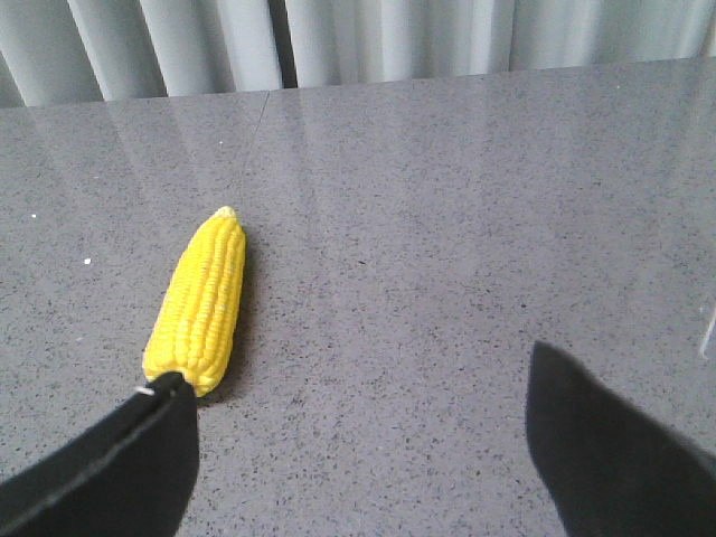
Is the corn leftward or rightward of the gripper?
left
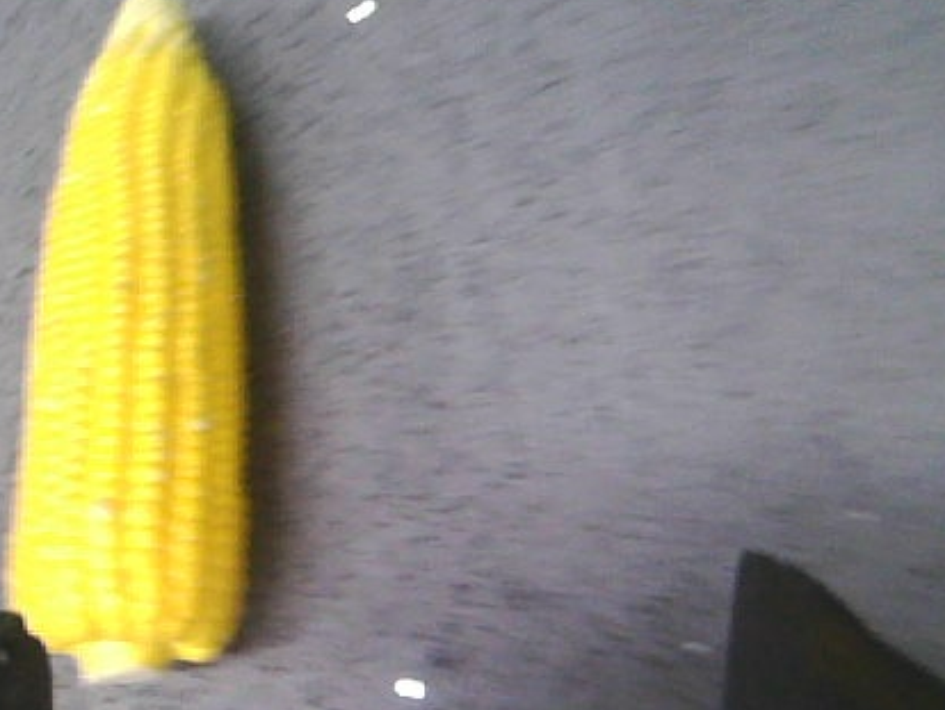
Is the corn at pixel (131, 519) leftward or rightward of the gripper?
left
